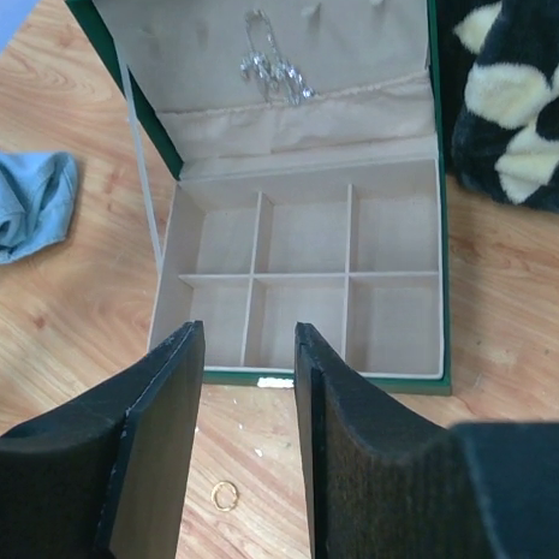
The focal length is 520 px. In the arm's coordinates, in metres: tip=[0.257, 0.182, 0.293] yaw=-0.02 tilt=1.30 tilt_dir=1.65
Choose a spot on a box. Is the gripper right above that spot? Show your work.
Box: at (304, 231)
Going straight down, the gripper lands at: (375, 436)
Offset right in the image ≈ -0.046 m
Offset up in the image ≈ 0.174 m
Image right, in the arm's axes = (cos(yaw), sin(yaw)) = (cos(-0.02), sin(-0.02)) = (1.000, -0.020)
Image up, in the arm's axes = (-sin(yaw), cos(yaw)) = (0.020, 1.000)
Move = offset right × image right + offset up × image up = -0.046 × (1.000, -0.020) + 0.174 × (0.020, 1.000) = (-0.043, 0.175) m
Goal = tip + move = (0.257, 0.182) + (-0.043, 0.175) = (0.214, 0.357) m
Length of the move = √((-0.043)² + 0.175²) = 0.180 m
Lined up (within 0.02 m)? 0.180 ≥ 0.02, so no
